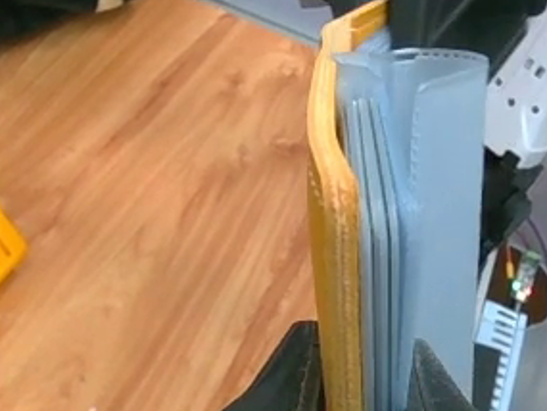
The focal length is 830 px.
For the card holder @ [361, 216] and the spot at [146, 252], which is farther from the camera?
the spot at [146, 252]
What distance is the spot at [202, 54] from the camera at? Round it.
0.86 m
In this picture, how far from the camera is the spot at [160, 31]? Round it.
0.87 m
Estimate the distance between the camera and the spot at [277, 250]. Round it.
0.70 m
How far from the camera would you say the spot at [66, 104] is? Round it.
0.77 m
I'd like the distance from the camera to the spot at [210, 139]. Round it.
0.78 m
How much is the distance from the card holder @ [361, 216] to the spot at [66, 104]? Round it.
0.69 m
